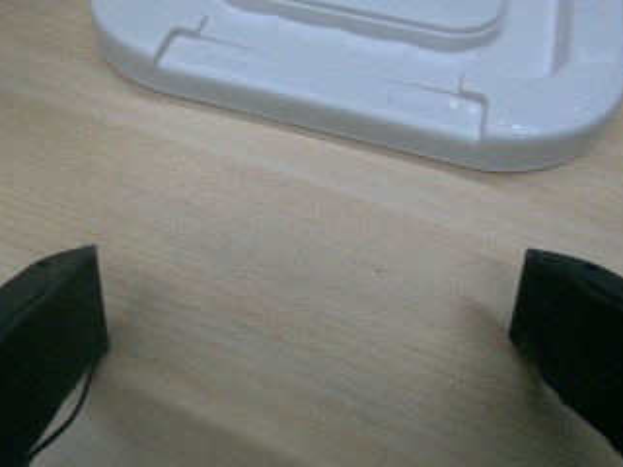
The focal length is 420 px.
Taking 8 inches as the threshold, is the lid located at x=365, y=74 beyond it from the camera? no
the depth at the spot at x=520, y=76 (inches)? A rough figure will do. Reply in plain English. Somewhere near 5 inches.
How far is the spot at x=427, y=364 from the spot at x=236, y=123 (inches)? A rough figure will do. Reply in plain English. Close to 3 inches.
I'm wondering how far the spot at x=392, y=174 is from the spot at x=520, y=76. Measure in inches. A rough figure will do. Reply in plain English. Straight line: 2 inches.
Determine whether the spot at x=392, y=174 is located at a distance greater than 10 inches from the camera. no
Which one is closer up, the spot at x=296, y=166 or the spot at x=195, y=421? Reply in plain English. Pretty sure it's the spot at x=195, y=421.
